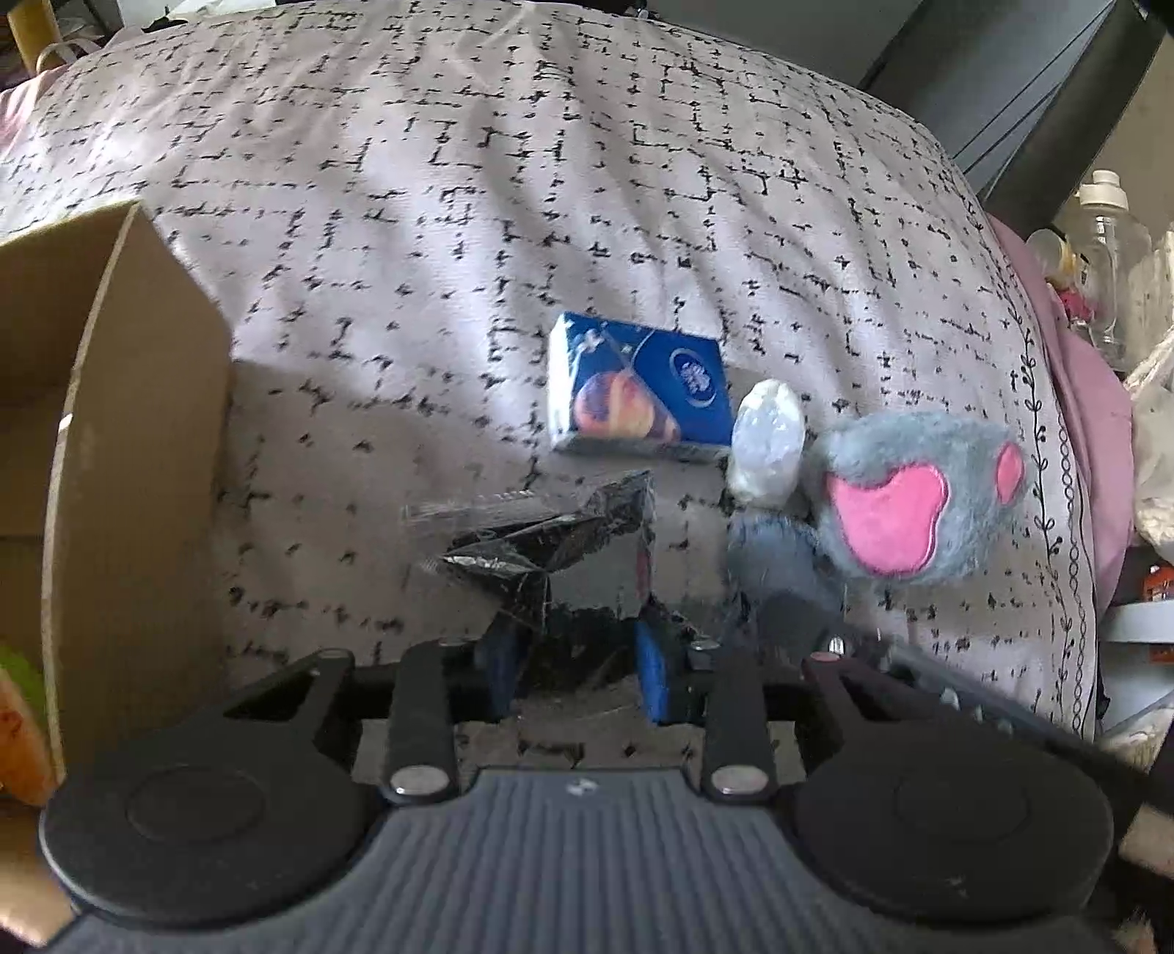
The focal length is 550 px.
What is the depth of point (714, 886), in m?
0.043
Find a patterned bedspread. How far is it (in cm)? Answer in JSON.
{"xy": [389, 190], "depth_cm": 22.8}
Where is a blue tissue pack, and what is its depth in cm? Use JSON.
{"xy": [625, 389], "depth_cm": 19.7}
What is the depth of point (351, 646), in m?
0.169
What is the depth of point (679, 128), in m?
0.282
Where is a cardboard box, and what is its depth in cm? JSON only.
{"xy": [119, 584], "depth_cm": 9.7}
